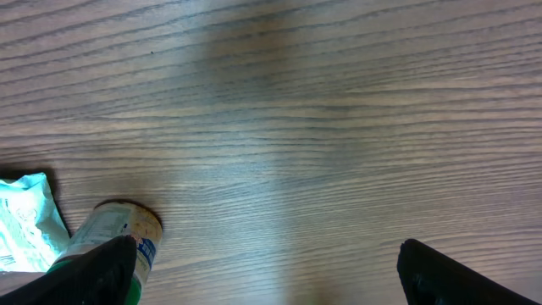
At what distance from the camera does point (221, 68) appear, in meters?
0.185m
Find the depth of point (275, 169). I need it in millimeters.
229mm
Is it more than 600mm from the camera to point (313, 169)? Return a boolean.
false
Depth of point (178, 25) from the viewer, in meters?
0.171m
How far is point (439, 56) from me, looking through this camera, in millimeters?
186mm
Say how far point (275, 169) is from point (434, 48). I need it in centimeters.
14.3cm
